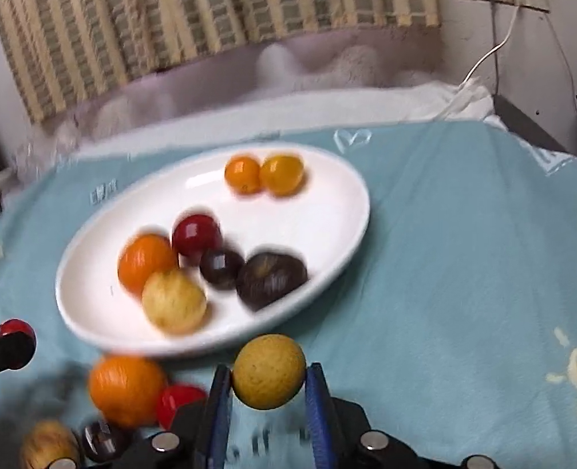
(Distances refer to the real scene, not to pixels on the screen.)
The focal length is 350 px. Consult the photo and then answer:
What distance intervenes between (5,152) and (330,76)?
152.4 centimetres

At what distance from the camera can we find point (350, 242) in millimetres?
207

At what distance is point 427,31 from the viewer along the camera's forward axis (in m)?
0.857

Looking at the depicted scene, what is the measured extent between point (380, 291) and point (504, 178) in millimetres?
155

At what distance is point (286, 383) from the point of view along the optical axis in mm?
107

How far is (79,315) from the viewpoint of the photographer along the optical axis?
212 millimetres

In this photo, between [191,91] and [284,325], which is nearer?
[284,325]

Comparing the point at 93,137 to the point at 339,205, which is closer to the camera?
the point at 339,205

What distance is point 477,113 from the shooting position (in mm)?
384

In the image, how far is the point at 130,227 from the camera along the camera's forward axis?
0.327 metres

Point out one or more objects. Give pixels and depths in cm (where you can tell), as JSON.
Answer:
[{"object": "red fruit", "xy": [176, 401]}, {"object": "teal cloth", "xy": [477, 266], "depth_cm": 19.3}, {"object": "yellow fruit", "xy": [269, 371], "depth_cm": 10.7}]

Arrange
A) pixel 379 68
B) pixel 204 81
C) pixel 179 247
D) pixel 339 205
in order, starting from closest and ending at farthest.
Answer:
pixel 179 247 → pixel 339 205 → pixel 379 68 → pixel 204 81

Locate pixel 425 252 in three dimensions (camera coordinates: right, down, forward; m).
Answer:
(0.090, 0.010, 0.220)

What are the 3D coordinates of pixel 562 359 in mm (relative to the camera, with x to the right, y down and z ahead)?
(135, 54, 125)

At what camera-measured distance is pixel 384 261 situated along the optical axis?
0.227 metres

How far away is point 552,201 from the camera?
24.0 cm

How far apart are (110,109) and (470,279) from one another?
1.317 m

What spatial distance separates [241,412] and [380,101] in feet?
1.567
